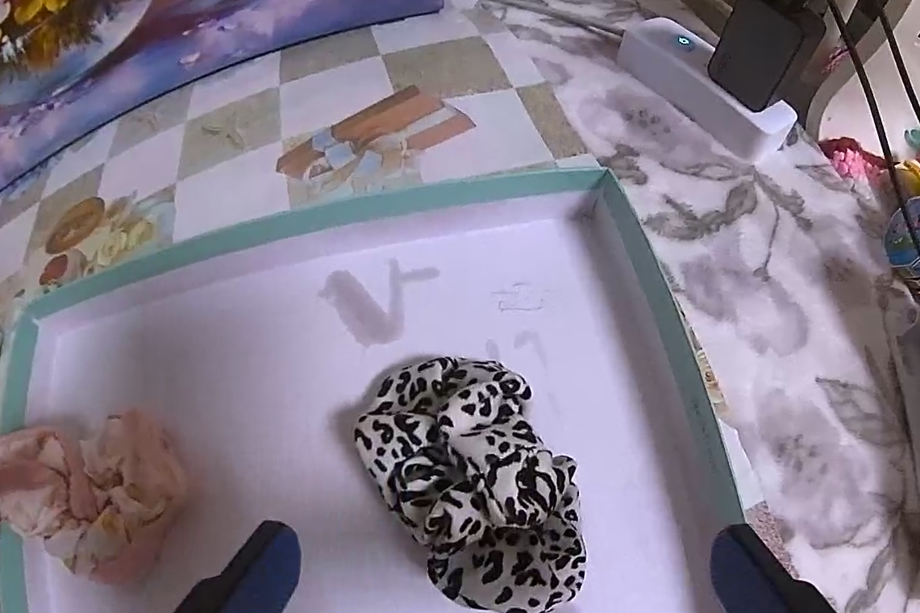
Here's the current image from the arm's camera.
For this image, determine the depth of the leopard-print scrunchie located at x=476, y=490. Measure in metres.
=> 0.137
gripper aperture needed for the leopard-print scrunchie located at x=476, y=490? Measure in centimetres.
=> 4.9
